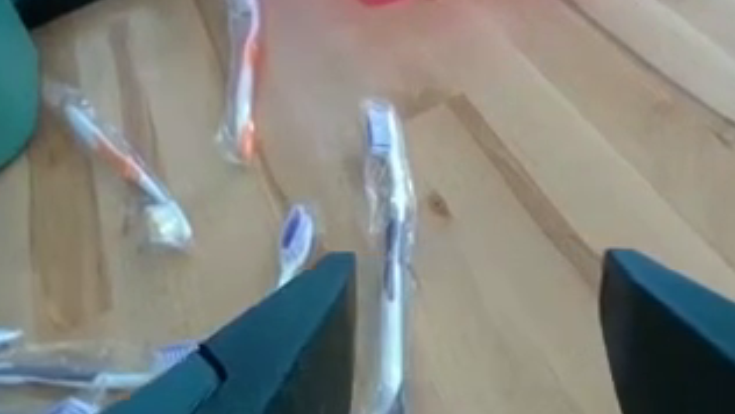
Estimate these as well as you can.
The camera sees the surface at (247, 287) at a depth of 38.6 cm.
The scene depth at the surface at (394, 68) is 46.5 cm.
From the lens, the surface at (684, 217) is about 33.6 cm away.
In camera coordinates, the surface at (415, 373) has a depth of 32.8 cm.
The surface at (457, 117) appears at a camera distance of 42.0 cm.
Measured from the camera, the surface at (261, 243) is 40.4 cm away.
